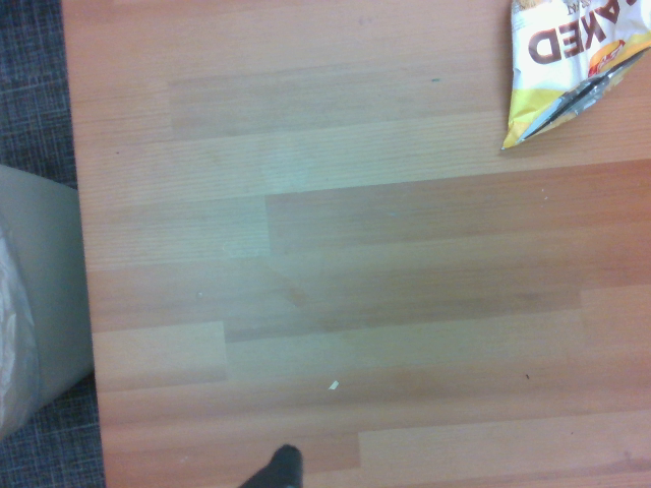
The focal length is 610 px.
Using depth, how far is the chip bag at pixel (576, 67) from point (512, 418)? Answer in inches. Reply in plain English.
Close to 9.0 inches.
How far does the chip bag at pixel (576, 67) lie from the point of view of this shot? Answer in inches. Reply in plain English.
It's roughly 15.5 inches from the lens.
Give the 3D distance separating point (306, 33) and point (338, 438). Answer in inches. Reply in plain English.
Estimated: 10.6 inches.
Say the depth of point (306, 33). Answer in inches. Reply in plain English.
The depth is 16.3 inches.
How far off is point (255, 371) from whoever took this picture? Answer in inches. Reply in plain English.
Close to 16.1 inches.
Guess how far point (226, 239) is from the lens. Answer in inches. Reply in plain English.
The camera is 16.2 inches from point (226, 239).
